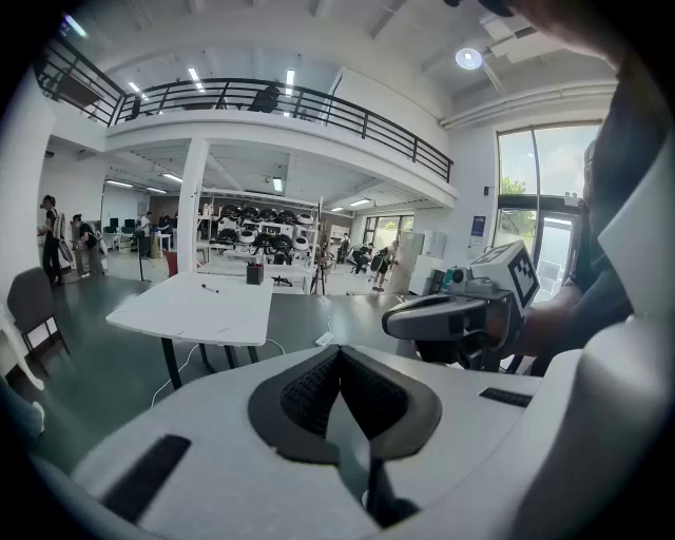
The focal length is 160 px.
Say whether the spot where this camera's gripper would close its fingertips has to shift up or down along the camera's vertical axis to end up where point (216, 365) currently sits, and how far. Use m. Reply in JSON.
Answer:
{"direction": "down", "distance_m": 0.750}

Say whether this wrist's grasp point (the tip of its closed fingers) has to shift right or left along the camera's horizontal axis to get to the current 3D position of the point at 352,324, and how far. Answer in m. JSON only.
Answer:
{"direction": "right", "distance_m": 0.207}

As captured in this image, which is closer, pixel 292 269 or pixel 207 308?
pixel 207 308

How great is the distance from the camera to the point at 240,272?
2515 mm

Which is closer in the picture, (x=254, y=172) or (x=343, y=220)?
(x=254, y=172)

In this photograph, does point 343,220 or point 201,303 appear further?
point 343,220

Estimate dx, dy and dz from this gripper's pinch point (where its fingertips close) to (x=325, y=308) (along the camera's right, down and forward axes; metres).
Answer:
(-0.197, 0.605, 2.380)

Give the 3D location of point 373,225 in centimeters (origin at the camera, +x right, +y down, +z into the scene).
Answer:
(134.7, -155.3, 567.8)

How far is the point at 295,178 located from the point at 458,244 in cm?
466.3

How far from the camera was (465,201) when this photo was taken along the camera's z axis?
10.260 ft

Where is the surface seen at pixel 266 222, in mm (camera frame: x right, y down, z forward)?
(-1124, -720, 2359)

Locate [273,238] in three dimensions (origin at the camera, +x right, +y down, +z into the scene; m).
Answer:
(-1.072, -0.481, 2.566)

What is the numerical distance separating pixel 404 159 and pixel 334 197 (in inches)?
120.31

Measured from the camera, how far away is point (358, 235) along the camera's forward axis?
582.9 centimetres

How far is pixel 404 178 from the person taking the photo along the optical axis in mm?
2750

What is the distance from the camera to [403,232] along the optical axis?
184.16 inches

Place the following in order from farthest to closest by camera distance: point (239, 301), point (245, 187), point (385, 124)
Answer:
point (245, 187)
point (385, 124)
point (239, 301)

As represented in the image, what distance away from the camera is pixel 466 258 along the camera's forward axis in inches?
123.11

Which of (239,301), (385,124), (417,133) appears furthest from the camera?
(417,133)

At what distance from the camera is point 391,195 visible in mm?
4586

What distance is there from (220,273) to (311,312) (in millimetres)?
1668

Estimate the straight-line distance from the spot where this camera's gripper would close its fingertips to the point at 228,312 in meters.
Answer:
0.693

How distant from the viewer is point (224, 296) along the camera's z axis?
0.717m

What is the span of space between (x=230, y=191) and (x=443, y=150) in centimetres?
499.1

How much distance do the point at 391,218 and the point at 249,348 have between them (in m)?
5.584

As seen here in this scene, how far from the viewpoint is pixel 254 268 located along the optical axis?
924 millimetres

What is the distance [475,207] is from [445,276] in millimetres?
1946
